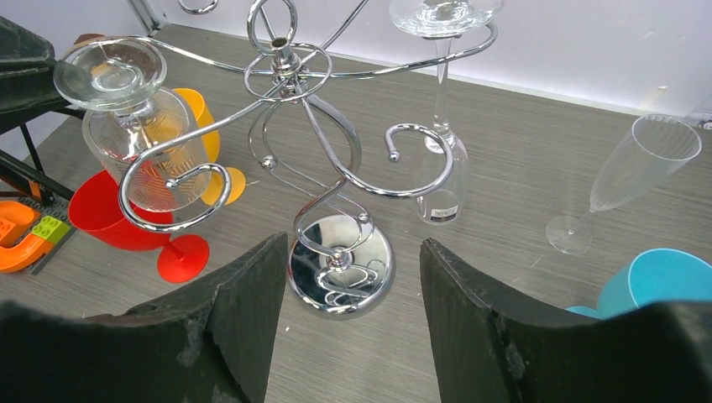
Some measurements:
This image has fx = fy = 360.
Prompt: Which direction, left or right, would you tug the blue cup seen at (x=666, y=274) to get it farther from the middle of the image?
A) right
B) left
Response: A

Prompt: To push the blue cup seen at (x=666, y=274) off the farther of the photo's left and right edges, which side of it do I poke, right or left?
A) right
B) left
Response: A

Prompt: Suppose the gripper picks items starting from the bottom of the frame and working up. Which of the blue cup seen at (x=666, y=274) or the champagne flute seen at (x=661, y=144) does it pick second?
A) the blue cup
B) the champagne flute
Response: B

Prompt: If the image is read out row by row starting from the top, is the champagne flute seen at (x=661, y=144) reached before the blue cup seen at (x=666, y=274)?
A) yes
B) no
Response: A

Prompt: Suppose you stand behind the camera facing the same way. Which shoulder, right or left, is the champagne flute seen at (x=661, y=144) farther from?
A) right
B) left
Response: B

